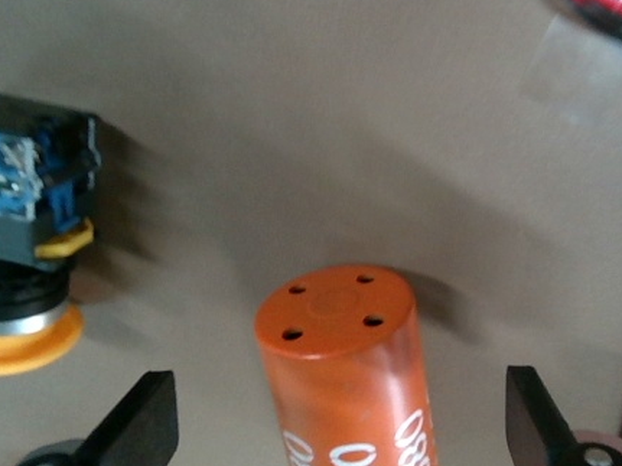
To set a block down between the orange cylinder at pixel (347, 387) and the yellow-capped button at pixel (3, 228) in the image, which side of the orange cylinder at pixel (347, 387) should it go on, right or left?
Left.

Suppose I mirror this picture across its vertical axis. Would the yellow-capped button at pixel (3, 228) then appear on the left or right?
Right.

Cropping in from just one edge, from which edge, bottom or top, would the yellow-capped button at pixel (3, 228) survive longer than the orange cylinder at pixel (347, 387)?
Bottom.

